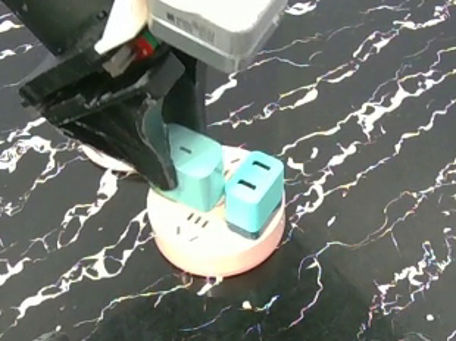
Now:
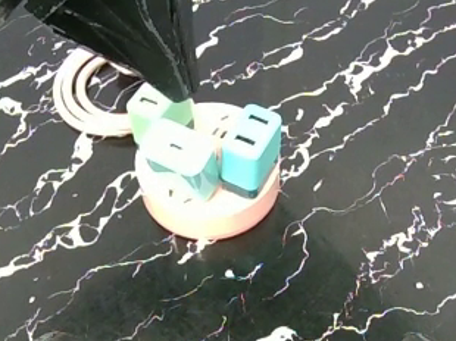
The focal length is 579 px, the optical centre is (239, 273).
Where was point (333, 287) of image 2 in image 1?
[346, 318]
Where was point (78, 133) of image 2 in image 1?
[104, 169]
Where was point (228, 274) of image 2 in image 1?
[245, 305]
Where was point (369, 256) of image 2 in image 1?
[381, 289]
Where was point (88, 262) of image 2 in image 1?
[112, 292]
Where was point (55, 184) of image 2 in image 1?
[81, 218]
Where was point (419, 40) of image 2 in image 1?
[429, 82]
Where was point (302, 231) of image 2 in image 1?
[316, 264]
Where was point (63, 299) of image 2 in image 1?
[88, 327]
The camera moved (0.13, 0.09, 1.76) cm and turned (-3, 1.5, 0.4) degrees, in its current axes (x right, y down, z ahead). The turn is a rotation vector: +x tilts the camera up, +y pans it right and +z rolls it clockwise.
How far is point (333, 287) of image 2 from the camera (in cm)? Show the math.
In image 1: (346, 318)
Lens distortion: small
Without the rotation = (346, 318) rotated by (3, -1.5, -0.4) degrees = (330, 287)
Shift in x = 330 - 333 = -3 px, too small to triangulate
Depth ≈ 38.3 cm
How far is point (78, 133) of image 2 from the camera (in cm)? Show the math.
In image 1: (104, 169)
Lens distortion: small
Without the rotation = (104, 169) rotated by (3, -1.5, -0.4) degrees = (86, 138)
Shift in x = 86 - 78 = 8 px, too small to triangulate
Depth ≈ 44.9 cm
